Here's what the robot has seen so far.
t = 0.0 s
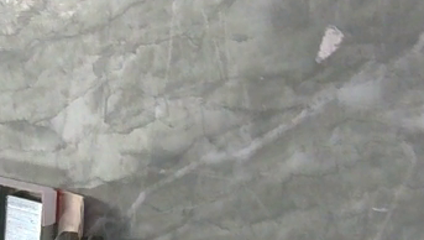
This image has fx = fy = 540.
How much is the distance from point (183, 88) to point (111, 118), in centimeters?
2.1 cm
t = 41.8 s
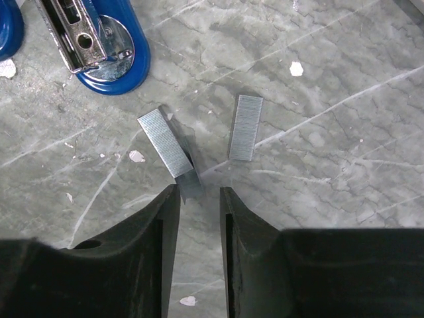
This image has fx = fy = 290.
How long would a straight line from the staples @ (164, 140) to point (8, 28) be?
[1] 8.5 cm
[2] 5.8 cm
1
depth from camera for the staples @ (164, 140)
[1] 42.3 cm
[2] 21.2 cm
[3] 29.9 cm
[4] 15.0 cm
4
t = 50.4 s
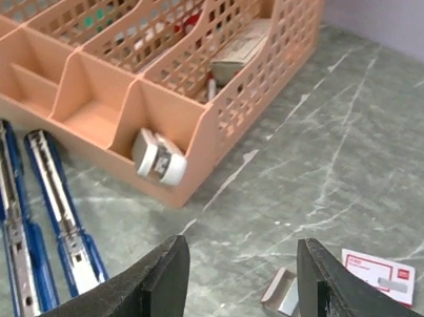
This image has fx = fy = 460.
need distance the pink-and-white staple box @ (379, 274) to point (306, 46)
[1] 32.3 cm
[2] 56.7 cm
1
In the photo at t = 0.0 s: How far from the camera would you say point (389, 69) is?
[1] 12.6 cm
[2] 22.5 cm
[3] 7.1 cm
1
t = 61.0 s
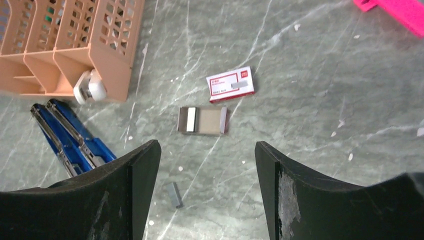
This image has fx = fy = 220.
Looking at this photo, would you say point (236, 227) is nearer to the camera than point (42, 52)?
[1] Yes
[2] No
1
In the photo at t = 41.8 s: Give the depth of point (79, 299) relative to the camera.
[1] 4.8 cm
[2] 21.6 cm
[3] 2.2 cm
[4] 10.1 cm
1
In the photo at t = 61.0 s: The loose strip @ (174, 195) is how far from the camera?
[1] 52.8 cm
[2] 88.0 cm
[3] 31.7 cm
3
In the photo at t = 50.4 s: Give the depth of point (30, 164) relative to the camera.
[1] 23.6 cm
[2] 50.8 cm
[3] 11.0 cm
2
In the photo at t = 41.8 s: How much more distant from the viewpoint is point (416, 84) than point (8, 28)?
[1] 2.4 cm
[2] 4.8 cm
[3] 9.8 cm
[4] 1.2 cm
1
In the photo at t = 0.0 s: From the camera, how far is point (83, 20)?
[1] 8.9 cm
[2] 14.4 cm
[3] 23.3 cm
2
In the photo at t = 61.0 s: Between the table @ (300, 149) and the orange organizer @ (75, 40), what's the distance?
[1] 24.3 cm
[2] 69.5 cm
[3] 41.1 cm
3
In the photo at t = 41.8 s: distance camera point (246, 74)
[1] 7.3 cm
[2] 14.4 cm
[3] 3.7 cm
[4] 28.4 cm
2
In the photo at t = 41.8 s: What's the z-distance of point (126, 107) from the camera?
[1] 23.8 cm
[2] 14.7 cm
2
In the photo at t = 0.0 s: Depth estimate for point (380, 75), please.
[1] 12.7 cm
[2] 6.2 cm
1
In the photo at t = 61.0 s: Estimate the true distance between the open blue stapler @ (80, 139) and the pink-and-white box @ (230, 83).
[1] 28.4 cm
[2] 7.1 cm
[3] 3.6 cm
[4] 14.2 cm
1
